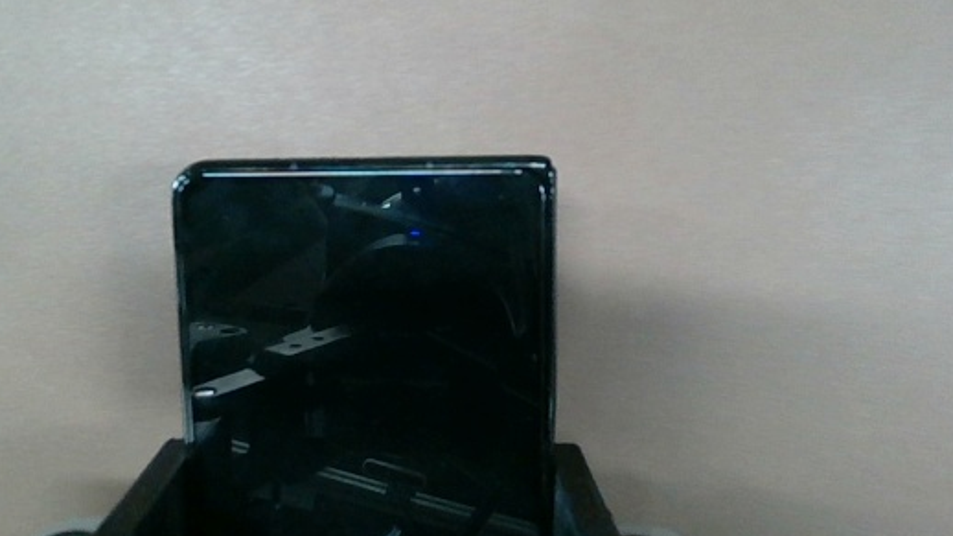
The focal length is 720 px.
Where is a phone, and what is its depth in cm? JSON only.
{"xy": [368, 301], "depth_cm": 13.1}
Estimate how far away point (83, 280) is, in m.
0.163
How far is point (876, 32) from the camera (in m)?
0.170
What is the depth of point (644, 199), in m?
0.169
